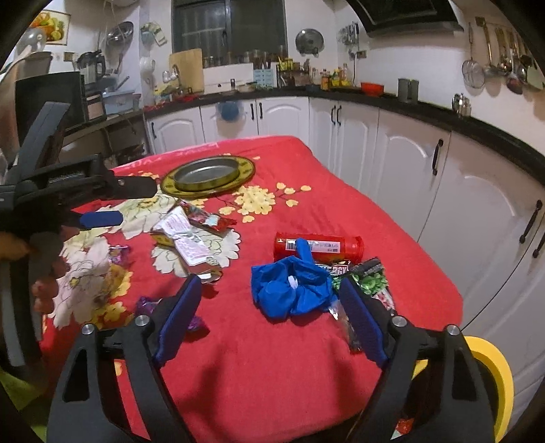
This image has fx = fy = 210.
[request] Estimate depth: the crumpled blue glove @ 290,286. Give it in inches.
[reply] 6.7 inches
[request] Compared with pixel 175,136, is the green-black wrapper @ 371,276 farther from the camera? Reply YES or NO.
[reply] NO
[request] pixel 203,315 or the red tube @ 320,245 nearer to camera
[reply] pixel 203,315
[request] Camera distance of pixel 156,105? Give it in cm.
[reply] 123.3 centimeters
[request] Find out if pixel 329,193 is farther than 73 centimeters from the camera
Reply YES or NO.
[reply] NO
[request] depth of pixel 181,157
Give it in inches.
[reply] 20.2 inches
